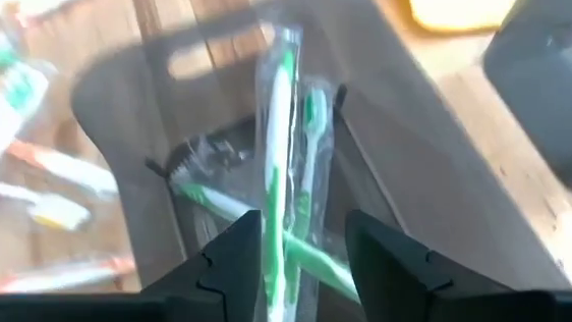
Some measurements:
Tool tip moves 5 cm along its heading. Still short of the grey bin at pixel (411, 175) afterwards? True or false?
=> true
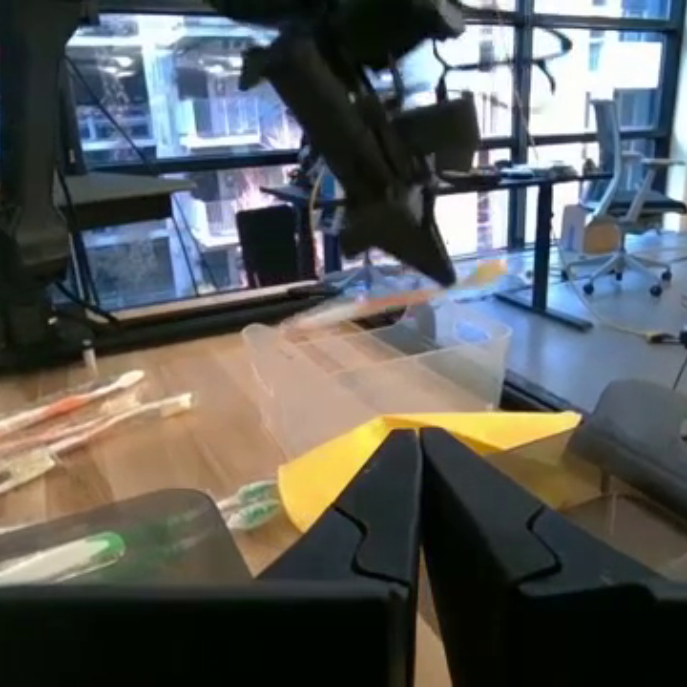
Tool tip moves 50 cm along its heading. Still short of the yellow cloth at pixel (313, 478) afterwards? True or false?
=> false
